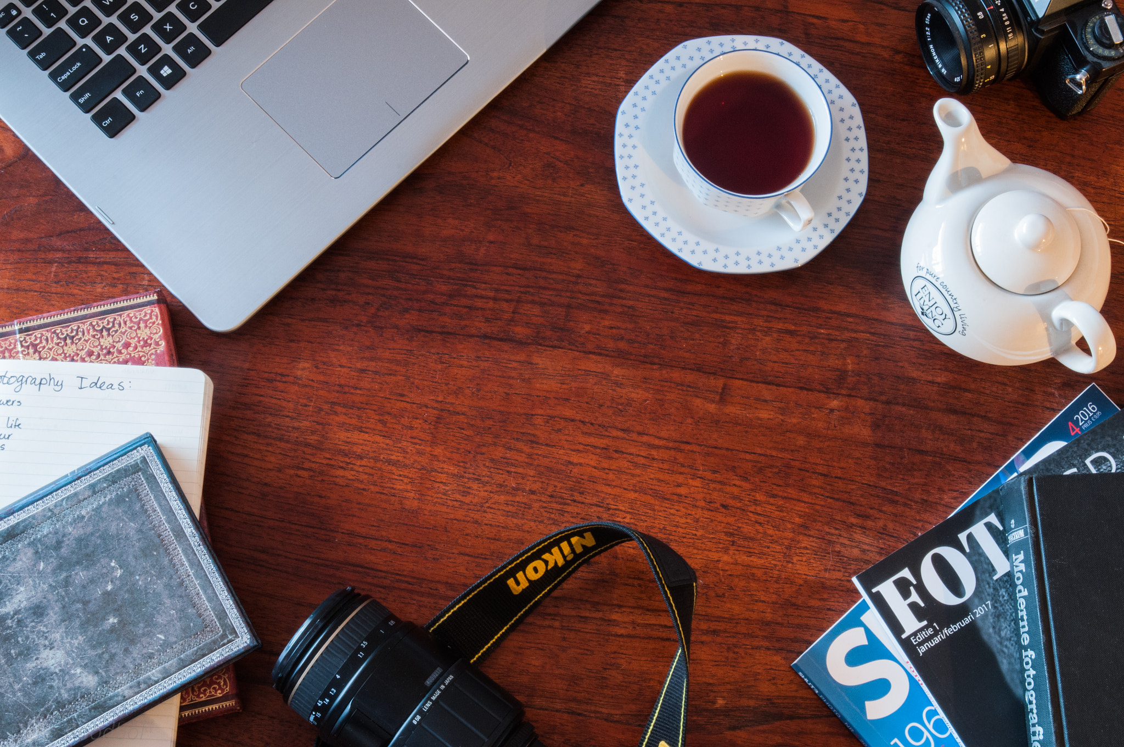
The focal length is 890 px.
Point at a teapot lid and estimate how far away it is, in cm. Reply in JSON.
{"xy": [1025, 242], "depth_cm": 46.0}
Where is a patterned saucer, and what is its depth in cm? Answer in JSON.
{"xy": [715, 225], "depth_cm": 55.3}
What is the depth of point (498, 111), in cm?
58.6
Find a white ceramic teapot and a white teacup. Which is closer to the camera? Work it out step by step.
White ceramic teapot: pixel (1005, 257), depth ≈ 46.8 cm
White teacup: pixel (818, 146), depth ≈ 52.0 cm
Comparison: 46.8 < 52.0
Closer to the camera: white ceramic teapot
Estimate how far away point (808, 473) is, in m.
0.55
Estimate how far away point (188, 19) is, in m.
0.55
